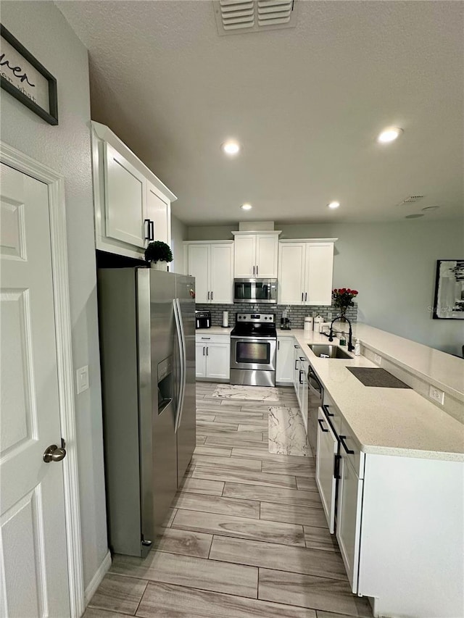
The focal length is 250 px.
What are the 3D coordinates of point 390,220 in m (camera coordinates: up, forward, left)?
(1.51, 4.23, -2.71)

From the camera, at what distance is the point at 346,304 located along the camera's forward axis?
4.03m

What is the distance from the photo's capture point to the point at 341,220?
14.1 feet

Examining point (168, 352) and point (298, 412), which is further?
point (298, 412)

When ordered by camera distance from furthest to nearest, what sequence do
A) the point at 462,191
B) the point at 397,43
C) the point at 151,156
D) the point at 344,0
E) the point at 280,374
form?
the point at 280,374 → the point at 462,191 → the point at 151,156 → the point at 397,43 → the point at 344,0

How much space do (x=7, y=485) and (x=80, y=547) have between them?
0.65 meters

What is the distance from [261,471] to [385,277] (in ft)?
12.7

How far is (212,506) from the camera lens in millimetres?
1841

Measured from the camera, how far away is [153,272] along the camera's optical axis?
1362mm

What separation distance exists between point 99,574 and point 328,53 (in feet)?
9.80

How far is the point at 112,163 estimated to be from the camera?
140 centimetres

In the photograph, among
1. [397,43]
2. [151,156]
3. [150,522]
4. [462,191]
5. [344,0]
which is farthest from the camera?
[462,191]

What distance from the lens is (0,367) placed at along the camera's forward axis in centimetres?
83

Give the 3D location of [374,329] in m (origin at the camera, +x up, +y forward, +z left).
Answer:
(-0.31, 3.81, -2.19)

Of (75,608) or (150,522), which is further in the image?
(150,522)

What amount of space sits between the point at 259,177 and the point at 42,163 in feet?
6.99

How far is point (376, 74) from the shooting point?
4.46 feet

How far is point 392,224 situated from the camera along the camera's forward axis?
4.30m

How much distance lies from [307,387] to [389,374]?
771 millimetres

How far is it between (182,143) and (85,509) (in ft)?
8.20

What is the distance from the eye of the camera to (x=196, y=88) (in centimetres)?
146

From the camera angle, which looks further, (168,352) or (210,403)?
(210,403)

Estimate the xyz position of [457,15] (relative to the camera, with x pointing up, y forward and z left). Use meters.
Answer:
(1.27, 1.07, -0.98)
